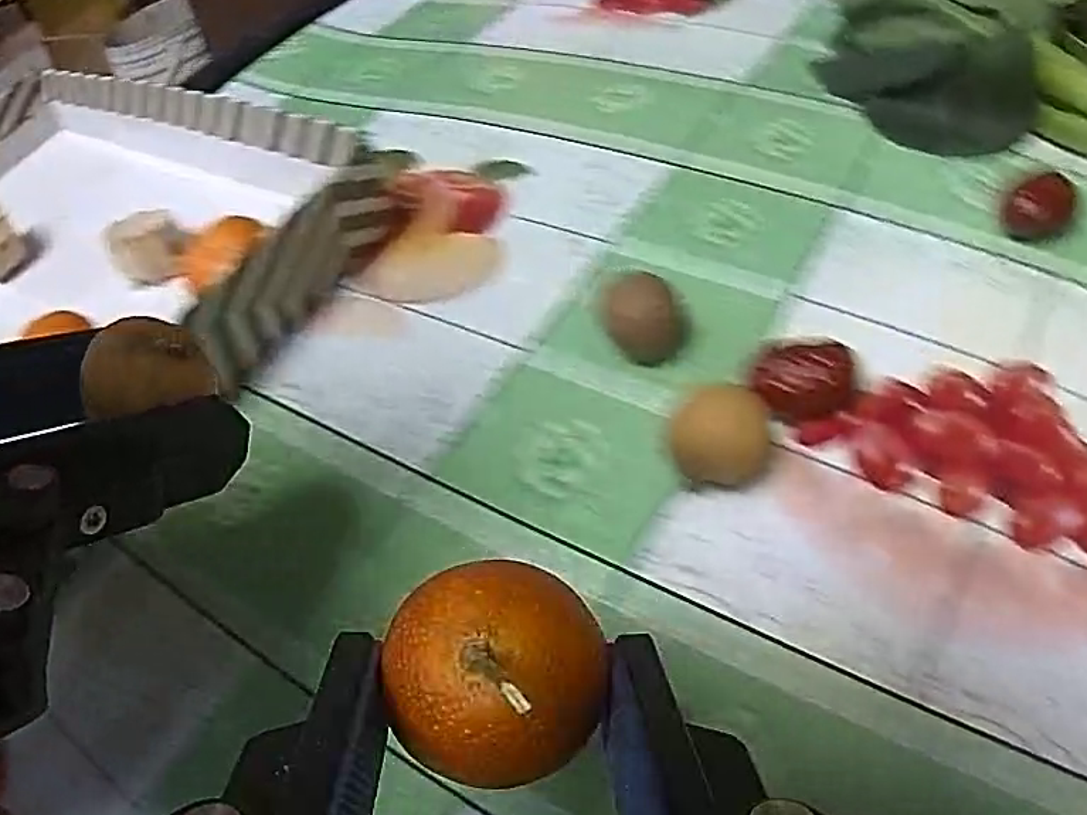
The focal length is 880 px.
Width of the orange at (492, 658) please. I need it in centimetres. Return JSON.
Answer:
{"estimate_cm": 3}
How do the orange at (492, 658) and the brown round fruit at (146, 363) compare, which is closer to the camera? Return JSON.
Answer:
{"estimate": "orange"}
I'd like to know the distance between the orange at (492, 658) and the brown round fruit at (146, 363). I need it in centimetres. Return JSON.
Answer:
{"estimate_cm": 9}
